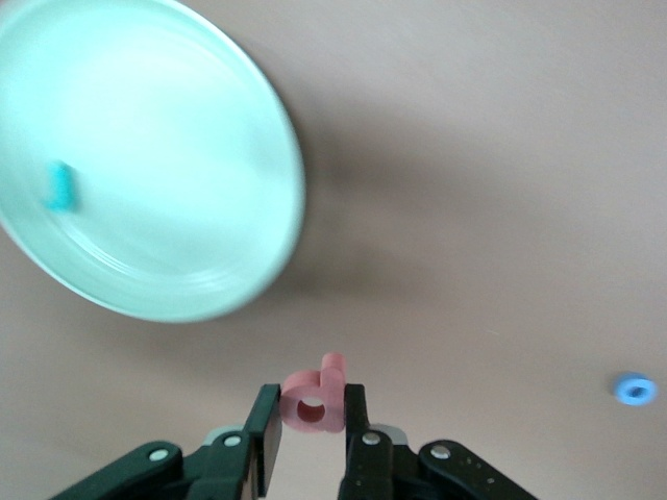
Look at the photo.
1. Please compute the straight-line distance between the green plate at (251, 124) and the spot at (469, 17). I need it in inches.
5.2 inches
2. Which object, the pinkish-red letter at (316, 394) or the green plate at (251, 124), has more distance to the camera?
the green plate
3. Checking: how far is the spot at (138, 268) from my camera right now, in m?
0.279 metres
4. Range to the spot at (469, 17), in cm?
21.4 centimetres
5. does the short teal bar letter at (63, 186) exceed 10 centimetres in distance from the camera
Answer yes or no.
yes
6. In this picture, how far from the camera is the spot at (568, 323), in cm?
28.1 centimetres
